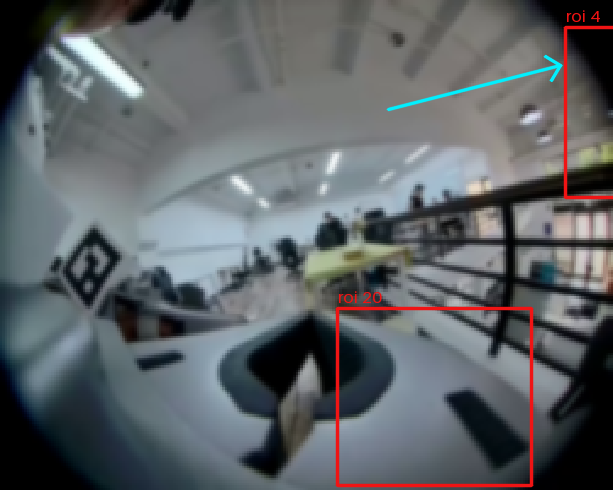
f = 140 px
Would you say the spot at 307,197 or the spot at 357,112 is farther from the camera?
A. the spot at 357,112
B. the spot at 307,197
B
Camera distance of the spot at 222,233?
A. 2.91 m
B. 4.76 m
B
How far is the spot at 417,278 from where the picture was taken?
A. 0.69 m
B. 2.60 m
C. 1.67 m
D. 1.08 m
D
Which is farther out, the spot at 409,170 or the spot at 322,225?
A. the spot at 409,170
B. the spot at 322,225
A
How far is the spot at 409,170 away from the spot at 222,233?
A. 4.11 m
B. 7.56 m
B
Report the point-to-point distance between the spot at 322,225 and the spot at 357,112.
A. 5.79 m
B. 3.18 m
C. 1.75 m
C
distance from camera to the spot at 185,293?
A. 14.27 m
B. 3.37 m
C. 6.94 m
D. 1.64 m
D
